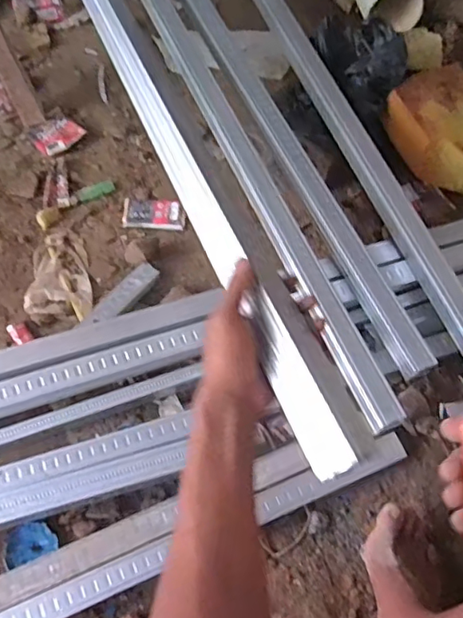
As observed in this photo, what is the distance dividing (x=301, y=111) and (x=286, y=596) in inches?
29.44

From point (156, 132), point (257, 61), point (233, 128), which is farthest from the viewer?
point (257, 61)

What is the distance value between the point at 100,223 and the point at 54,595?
581mm

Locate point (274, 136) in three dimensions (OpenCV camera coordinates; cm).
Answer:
(6.7, -26.8, 87.9)

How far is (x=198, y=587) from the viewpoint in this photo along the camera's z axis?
34.1cm

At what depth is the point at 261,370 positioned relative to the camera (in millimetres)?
440

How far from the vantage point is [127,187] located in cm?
100.8

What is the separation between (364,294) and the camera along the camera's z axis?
774 mm

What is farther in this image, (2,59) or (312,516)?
(2,59)

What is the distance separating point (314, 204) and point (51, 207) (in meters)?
0.466

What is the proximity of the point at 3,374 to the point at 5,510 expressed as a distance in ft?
0.560

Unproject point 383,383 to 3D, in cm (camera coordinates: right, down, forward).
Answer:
(18.8, 9.2, 69.6)

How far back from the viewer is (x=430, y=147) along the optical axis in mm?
930

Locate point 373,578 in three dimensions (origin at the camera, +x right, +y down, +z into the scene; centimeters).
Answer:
(16.3, 30.8, 64.0)

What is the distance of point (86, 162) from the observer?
103.9cm

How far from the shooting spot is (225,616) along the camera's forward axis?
33.8 centimetres

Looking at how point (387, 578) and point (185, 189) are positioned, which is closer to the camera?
point (185, 189)

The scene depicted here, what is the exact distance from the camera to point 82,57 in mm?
1167

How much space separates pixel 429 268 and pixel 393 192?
13.6cm

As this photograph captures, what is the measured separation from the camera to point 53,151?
41.49 inches

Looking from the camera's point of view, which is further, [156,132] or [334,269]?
[334,269]

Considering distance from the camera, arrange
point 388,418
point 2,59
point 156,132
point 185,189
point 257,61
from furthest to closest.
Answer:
1. point 257,61
2. point 2,59
3. point 388,418
4. point 156,132
5. point 185,189

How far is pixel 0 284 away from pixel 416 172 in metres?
0.718
